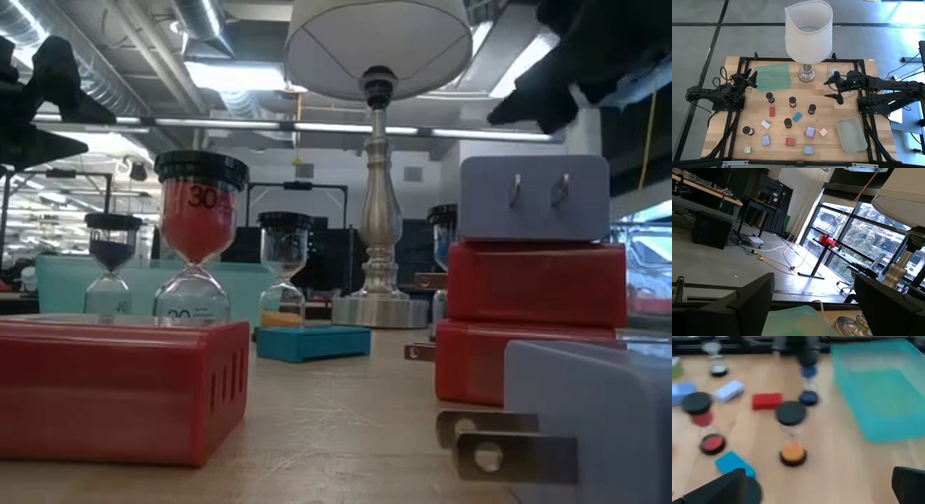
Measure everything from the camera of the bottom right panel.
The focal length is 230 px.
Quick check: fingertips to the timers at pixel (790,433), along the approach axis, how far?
Measured along the approach axis, the fingertips are short of the timers at pixel (790,433) by 0.222 m.
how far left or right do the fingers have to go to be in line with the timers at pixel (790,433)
Compared with the fingertips, the timers at pixel (790,433) sits off to the side by 0.026 m left.
